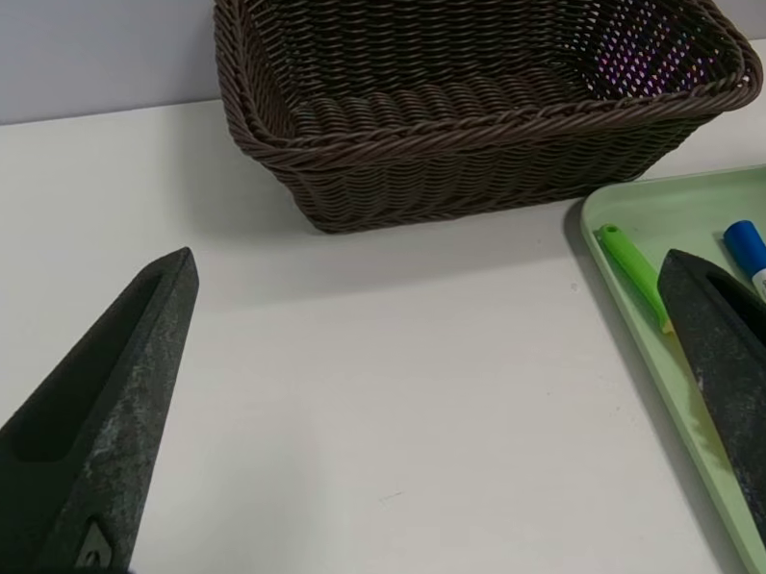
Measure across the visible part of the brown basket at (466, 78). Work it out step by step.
True size ≈ 29.4 cm
Edges: (224, 104), (742, 38)
Size in the image = √((742 − 224)² + (104 − 38)²) = 522 px
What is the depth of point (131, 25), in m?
0.45
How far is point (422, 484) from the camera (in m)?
0.31
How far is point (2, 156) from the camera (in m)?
0.47
